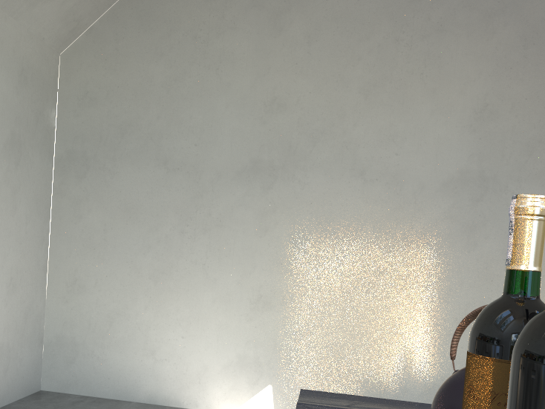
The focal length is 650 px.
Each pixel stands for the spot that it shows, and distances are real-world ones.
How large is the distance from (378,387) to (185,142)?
2.04m

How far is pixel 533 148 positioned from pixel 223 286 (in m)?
2.09

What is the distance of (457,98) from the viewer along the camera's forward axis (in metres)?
4.28

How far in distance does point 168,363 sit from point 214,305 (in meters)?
0.51

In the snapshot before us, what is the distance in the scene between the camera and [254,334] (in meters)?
4.25

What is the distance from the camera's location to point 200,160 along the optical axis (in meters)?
4.39

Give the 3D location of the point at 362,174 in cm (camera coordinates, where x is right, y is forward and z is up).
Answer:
(57, 429, 19)

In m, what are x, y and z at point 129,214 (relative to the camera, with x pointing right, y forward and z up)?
(-0.98, 4.40, -0.07)

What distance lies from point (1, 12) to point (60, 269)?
169 cm

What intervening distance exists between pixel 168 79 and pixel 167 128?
0.32 metres

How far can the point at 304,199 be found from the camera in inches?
169

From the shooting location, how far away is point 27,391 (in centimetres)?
415

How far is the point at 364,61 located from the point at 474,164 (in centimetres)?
93

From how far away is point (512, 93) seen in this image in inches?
167

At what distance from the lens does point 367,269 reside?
4.22 meters

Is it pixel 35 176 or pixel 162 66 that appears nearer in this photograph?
pixel 35 176

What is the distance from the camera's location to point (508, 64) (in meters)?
4.27

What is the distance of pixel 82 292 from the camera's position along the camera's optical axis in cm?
438

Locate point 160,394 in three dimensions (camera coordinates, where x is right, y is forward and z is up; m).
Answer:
(-0.77, 4.27, -1.29)
